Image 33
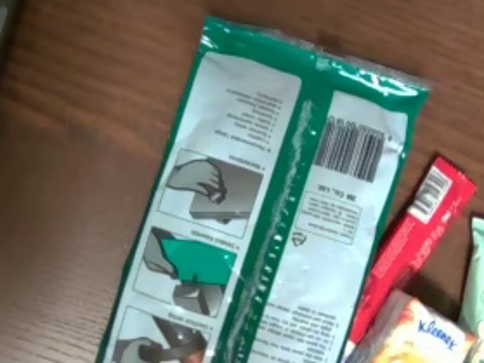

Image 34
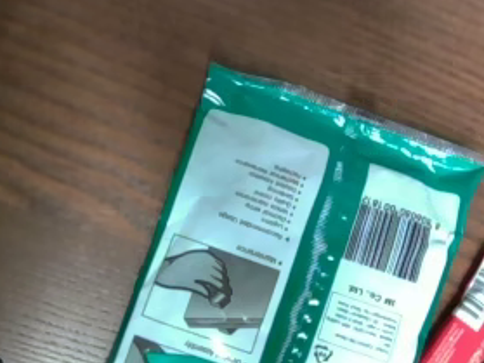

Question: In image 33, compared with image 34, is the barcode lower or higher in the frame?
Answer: Higher.

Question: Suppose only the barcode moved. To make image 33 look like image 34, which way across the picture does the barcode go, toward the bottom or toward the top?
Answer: Toward the bottom.

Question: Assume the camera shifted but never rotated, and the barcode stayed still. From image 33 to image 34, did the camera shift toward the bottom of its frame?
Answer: No.

